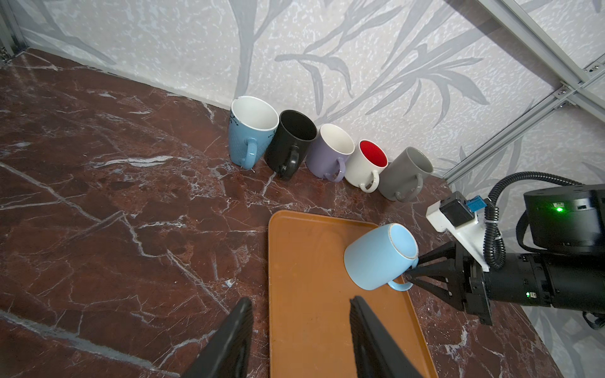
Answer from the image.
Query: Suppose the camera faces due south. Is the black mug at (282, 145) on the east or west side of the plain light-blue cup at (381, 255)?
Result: east
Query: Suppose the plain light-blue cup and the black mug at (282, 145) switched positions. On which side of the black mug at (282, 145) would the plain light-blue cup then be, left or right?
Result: left
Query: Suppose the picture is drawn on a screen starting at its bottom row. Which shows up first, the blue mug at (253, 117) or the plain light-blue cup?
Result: the plain light-blue cup
